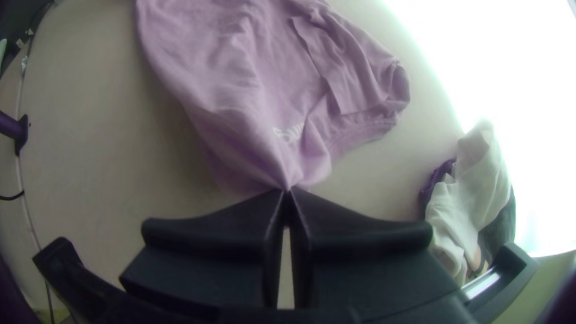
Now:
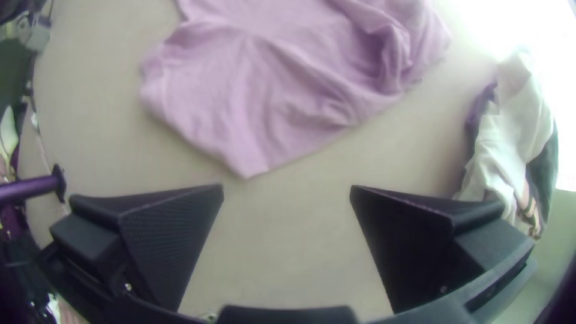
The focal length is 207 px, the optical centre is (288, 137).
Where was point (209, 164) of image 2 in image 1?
[169, 174]
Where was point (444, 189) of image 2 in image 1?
hidden
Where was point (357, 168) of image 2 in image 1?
hidden
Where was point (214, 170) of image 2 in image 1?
[172, 181]
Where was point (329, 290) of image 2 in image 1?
out of view
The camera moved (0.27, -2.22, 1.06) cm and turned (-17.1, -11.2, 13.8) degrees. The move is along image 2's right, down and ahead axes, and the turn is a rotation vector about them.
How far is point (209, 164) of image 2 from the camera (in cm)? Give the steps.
Same point in image 1: (169, 174)
Lens distortion: too large to triangulate
Depth ≈ 17.8 cm
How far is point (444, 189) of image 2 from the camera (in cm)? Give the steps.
Same point in image 1: hidden, so can't triangulate
Depth ≈ 19.6 cm
